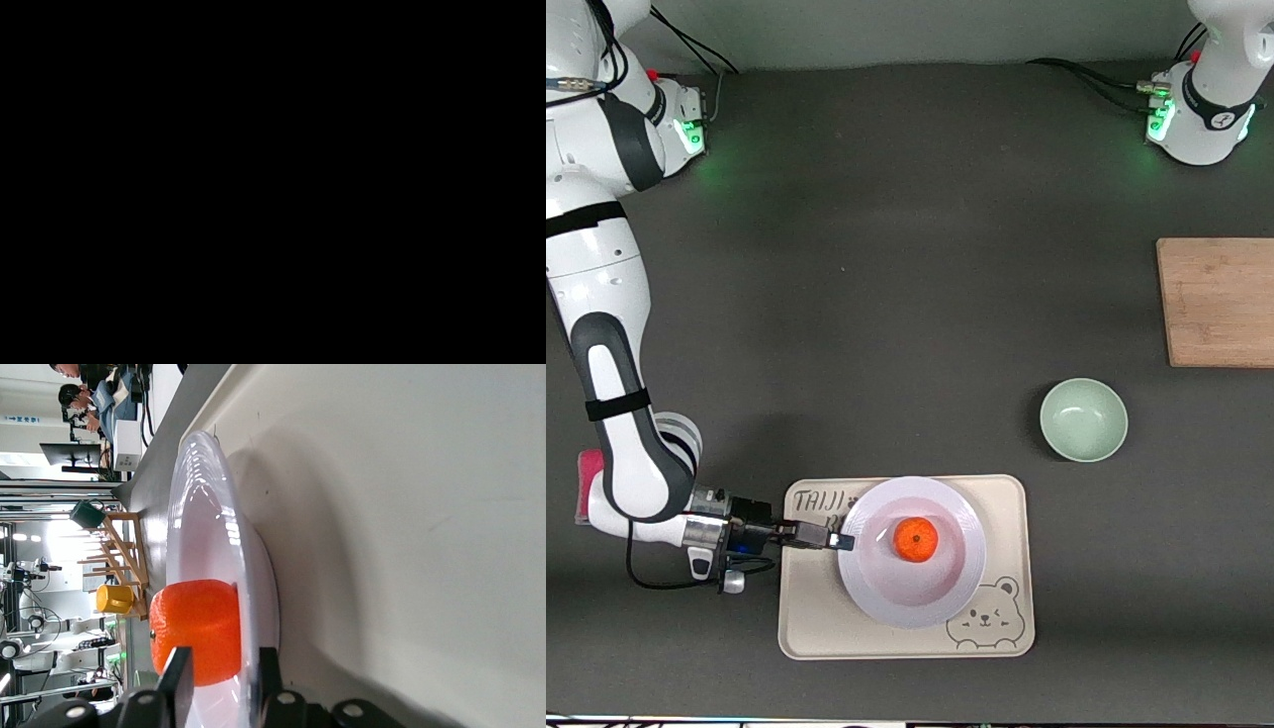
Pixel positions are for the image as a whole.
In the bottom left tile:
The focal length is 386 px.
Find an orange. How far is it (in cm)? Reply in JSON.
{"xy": [199, 639], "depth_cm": 21.0}
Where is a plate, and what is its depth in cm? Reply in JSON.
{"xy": [217, 528], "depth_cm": 27.5}
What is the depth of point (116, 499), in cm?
137.1
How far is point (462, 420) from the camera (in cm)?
9.9
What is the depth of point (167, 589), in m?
0.230
